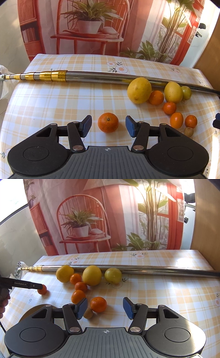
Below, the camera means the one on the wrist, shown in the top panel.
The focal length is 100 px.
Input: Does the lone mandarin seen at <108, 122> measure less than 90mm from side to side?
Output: Yep
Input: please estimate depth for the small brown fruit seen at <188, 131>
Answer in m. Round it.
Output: 0.18m
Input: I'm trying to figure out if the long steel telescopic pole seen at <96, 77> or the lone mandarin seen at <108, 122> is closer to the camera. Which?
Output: The lone mandarin
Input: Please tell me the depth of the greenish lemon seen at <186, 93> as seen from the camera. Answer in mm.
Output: 236mm
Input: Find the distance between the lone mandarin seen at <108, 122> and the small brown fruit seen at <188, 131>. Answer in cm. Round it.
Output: 20cm
